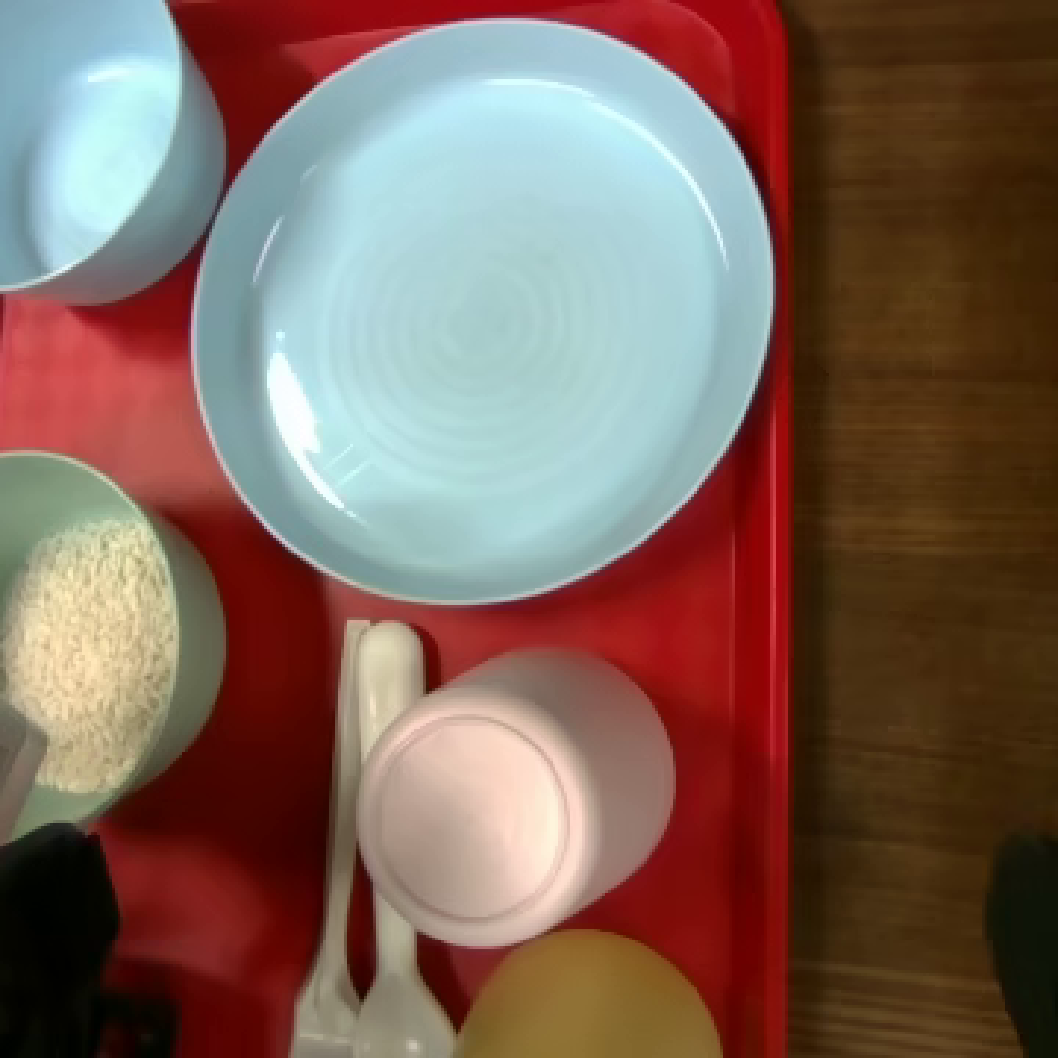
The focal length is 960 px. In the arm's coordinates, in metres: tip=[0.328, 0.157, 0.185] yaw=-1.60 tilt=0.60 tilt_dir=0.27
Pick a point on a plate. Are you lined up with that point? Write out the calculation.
Plate: pixel (483, 304)
Where the gripper would land if it went straight down: (683, 732)
Error right in the image ≈ -0.062 m
Error up in the image ≈ 0.135 m
Image right, in the arm's axes = (cos(yaw), sin(yaw)) = (cos(-1.60), sin(-1.60)) = (-0.029, -1.000)
Image up, in the arm's axes = (-sin(yaw), cos(yaw)) = (1.000, -0.029)
Move = error right × image right + error up × image up = -0.062 × (-0.029, -1.000) + 0.135 × (1.000, -0.029) = (0.137, 0.058) m
Target = tip + move = (0.328, 0.157) + (0.137, 0.058) = (0.465, 0.215) m
Length of the move = √(0.137² + 0.058²) = 0.149 m
Lined up (within 0.02 m)? 0.149 ≥ 0.02, so no
